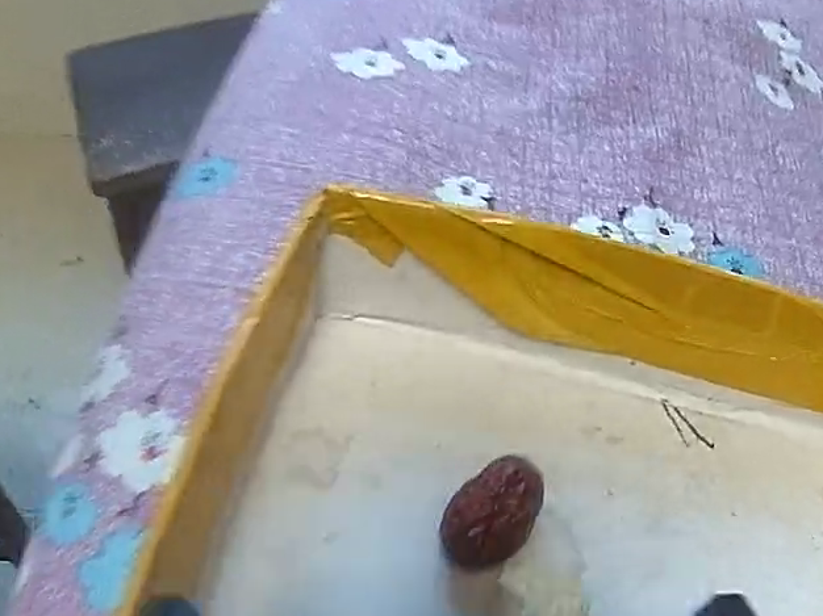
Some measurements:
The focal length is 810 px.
> To push the purple flowered cloth seen at <728, 93> off the nearer of the photo's left and right edges, which side of it do I poke, left or right?
left
> I want a half-size crop that excludes the part of the purple flowered cloth seen at <728, 93>. Which half do I discard, left or right?
right
